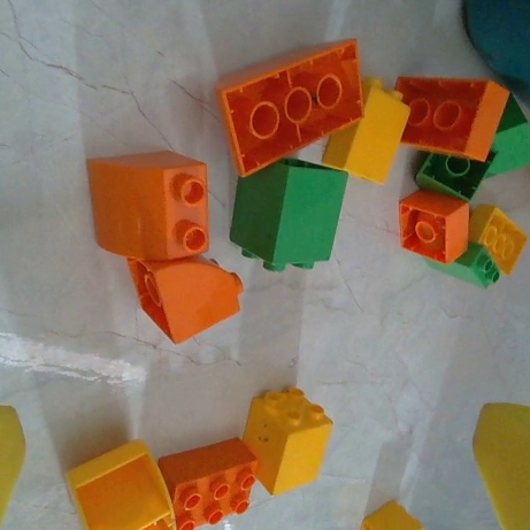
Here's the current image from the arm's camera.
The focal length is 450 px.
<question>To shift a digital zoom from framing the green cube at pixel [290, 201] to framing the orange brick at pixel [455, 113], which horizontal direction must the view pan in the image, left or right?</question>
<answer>Right</answer>
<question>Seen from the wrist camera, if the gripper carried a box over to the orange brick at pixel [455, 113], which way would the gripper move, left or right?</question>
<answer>Right</answer>
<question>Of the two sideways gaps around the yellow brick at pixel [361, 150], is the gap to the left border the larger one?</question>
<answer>Yes</answer>
